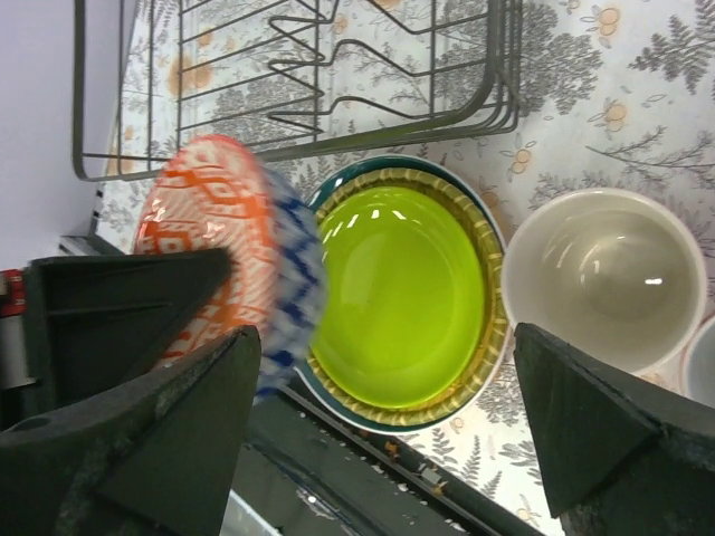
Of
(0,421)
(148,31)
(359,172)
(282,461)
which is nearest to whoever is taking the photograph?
(0,421)

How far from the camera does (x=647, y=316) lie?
0.27m

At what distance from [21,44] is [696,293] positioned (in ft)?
2.46

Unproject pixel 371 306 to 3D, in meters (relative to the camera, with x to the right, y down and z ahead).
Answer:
(0.011, 0.028, 0.355)

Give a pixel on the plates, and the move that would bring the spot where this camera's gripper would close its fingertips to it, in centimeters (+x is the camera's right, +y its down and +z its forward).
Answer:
[397,302], offset (1.9, 0.4, 19.1)

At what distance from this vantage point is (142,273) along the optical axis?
0.23 m

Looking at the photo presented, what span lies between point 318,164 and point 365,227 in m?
0.11

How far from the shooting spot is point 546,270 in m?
0.25

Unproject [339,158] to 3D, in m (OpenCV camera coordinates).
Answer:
(-0.015, -0.094, 0.414)

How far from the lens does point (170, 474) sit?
9.1 cm

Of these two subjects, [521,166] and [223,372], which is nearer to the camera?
[223,372]

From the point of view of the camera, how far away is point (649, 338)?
22.6cm

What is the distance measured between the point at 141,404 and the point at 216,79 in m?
0.50

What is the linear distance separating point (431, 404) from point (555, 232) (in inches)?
5.72

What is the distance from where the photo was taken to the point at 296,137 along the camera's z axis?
445 millimetres

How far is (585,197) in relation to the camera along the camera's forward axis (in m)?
0.20

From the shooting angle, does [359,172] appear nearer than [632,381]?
No

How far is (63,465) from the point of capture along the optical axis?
0.204ft
